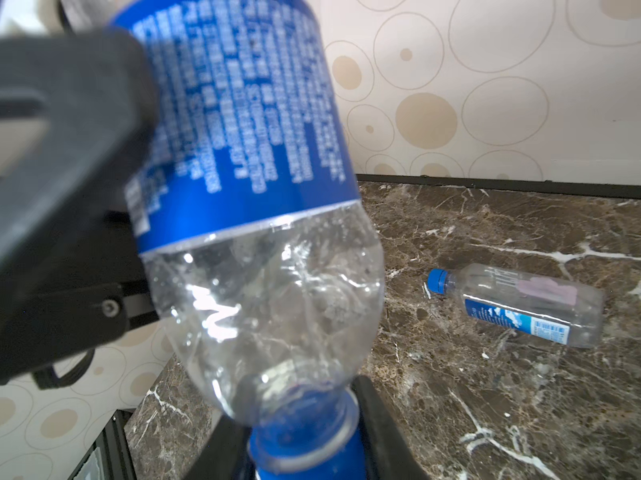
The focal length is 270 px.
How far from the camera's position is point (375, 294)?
2.90 inches

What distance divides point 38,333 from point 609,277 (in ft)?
1.54

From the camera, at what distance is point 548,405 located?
284mm

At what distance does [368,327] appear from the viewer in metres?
0.07

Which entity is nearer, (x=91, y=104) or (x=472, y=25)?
(x=91, y=104)

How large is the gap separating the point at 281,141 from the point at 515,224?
1.443 feet

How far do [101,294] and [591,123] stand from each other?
511 millimetres

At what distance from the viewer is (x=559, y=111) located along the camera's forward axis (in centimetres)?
35.8

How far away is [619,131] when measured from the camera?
342 mm

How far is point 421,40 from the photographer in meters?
0.37

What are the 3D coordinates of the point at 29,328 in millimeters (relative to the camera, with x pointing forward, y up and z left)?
(72, -24, 82)

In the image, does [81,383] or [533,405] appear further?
[81,383]

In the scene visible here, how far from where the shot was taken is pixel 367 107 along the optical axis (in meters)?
0.51

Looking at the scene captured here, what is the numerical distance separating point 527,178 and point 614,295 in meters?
0.20

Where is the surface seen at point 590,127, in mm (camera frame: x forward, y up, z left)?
(354, 132, -337)

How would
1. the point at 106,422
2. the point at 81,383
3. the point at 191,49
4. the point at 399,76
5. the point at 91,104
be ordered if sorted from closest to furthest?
the point at 91,104 < the point at 191,49 < the point at 399,76 < the point at 81,383 < the point at 106,422

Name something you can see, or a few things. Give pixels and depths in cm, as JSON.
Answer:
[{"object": "dark blue label", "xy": [240, 125], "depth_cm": 6.0}]

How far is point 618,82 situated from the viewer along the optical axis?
0.31 m
